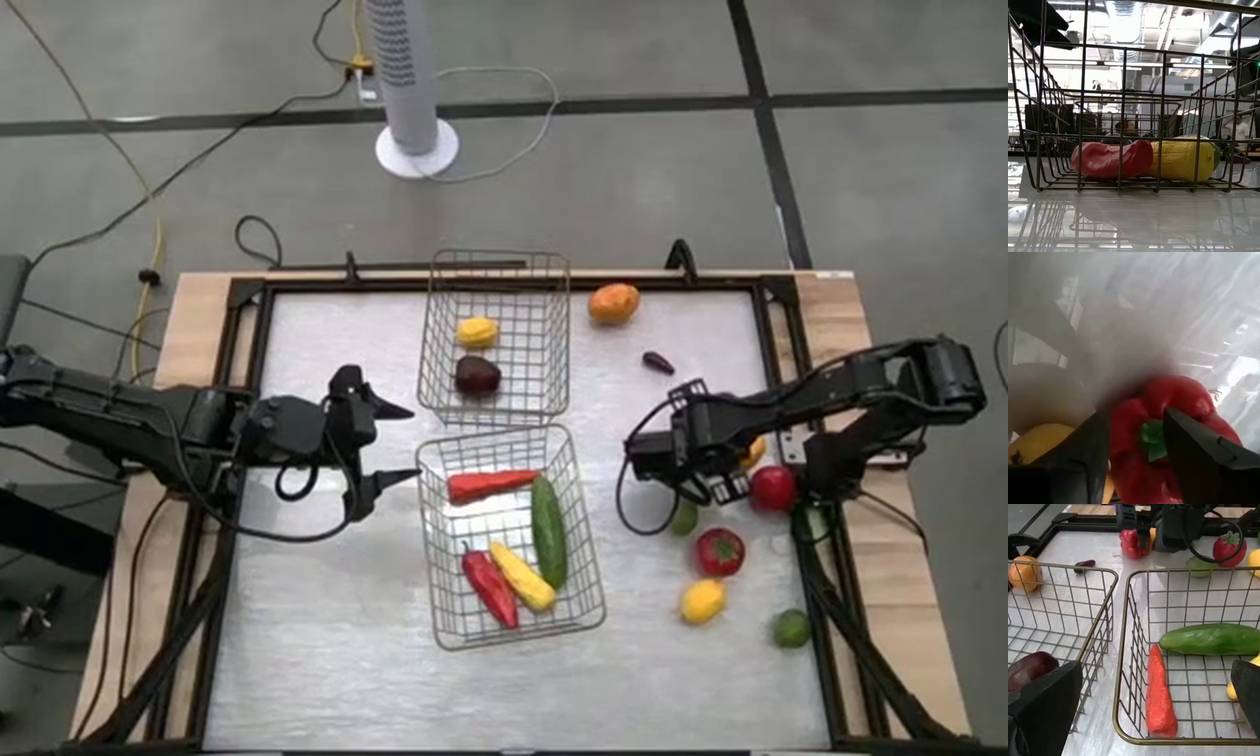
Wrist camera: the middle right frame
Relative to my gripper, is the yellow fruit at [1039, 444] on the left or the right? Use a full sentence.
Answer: The yellow fruit at [1039, 444] is positioned to the gripper's left.
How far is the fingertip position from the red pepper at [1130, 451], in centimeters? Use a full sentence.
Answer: The distance separating the red pepper at [1130, 451] from the fingertips is 2.2 centimetres.
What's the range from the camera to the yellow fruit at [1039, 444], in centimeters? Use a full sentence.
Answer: The range from the camera to the yellow fruit at [1039, 444] is 11.2 centimetres.
